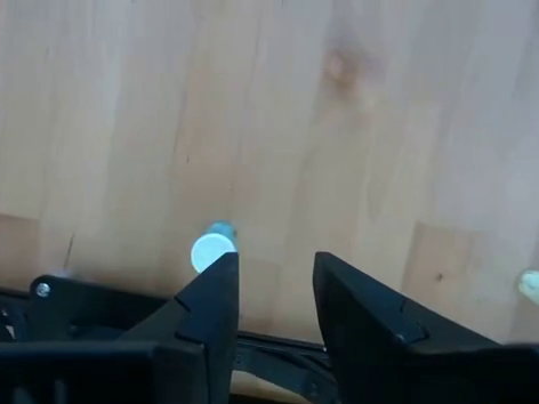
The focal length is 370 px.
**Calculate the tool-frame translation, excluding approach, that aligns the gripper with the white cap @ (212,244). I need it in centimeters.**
left by 2.7 cm; down by 4.1 cm

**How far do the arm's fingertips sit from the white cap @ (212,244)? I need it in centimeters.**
11.7 cm

